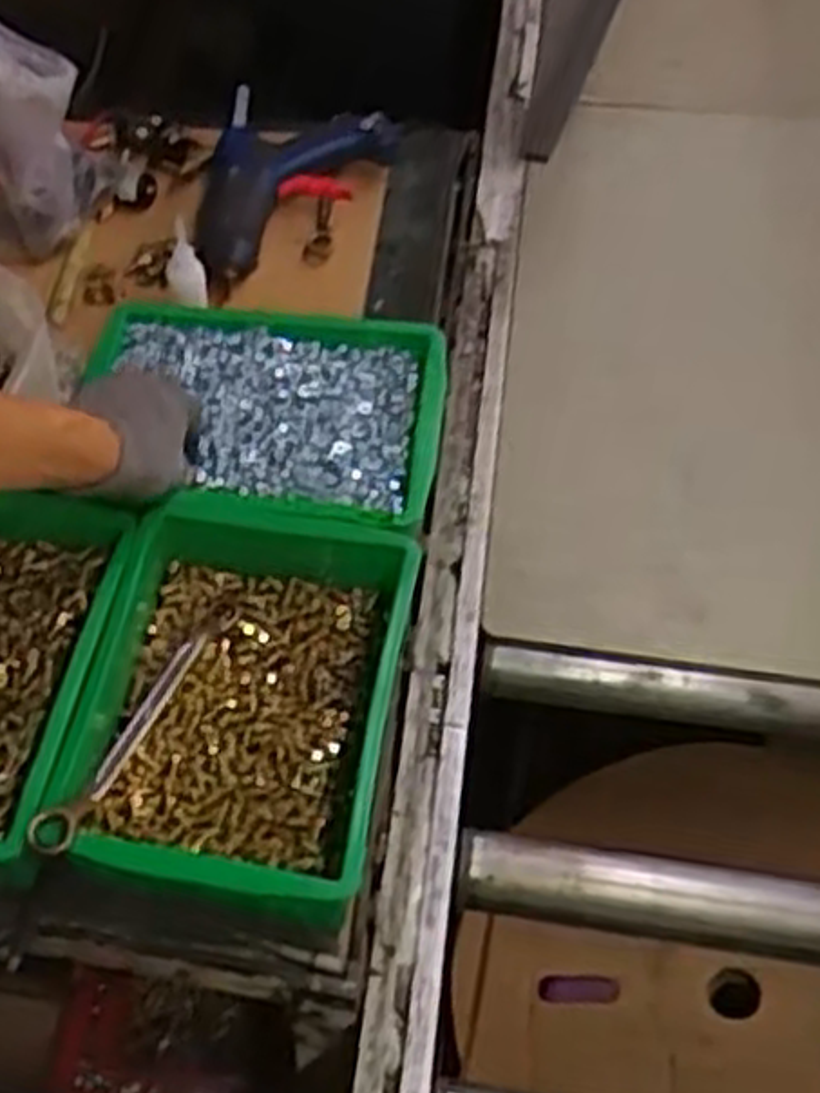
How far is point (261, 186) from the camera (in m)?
1.04
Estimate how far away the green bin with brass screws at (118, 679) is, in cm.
77.7
